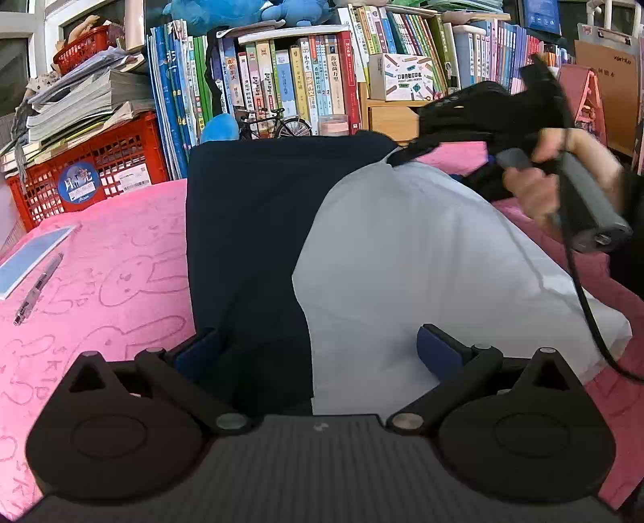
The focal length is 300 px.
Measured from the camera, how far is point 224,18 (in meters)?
0.365

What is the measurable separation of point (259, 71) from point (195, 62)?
0.115 m

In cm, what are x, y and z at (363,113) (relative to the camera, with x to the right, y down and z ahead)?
(7.8, -26.4, 49.0)

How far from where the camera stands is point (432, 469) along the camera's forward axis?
0.044m

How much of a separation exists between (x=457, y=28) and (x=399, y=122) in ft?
0.930

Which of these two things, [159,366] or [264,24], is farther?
[264,24]

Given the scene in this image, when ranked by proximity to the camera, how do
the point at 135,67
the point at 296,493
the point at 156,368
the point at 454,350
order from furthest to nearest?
the point at 135,67 → the point at 454,350 → the point at 156,368 → the point at 296,493

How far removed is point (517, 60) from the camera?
1.576ft

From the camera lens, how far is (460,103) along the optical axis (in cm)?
20.1

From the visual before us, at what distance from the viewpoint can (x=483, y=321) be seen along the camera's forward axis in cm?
13.9

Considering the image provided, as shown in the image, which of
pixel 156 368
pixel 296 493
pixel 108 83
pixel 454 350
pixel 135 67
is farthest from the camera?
pixel 135 67

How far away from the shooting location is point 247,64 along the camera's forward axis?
42.7 cm

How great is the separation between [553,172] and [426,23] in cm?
50.6

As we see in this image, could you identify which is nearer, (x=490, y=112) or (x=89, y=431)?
(x=89, y=431)

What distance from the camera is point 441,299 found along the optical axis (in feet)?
0.487

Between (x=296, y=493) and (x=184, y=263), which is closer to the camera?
(x=296, y=493)

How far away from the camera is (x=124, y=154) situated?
403mm

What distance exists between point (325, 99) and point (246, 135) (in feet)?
0.521

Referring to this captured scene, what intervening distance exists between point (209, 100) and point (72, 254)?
0.322m

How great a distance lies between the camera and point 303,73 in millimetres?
466

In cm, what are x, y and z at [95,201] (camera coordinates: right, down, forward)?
(-40.8, -10.7, 42.5)

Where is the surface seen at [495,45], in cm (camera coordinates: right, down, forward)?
(39.1, -48.1, 45.2)

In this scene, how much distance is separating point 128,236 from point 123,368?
284mm
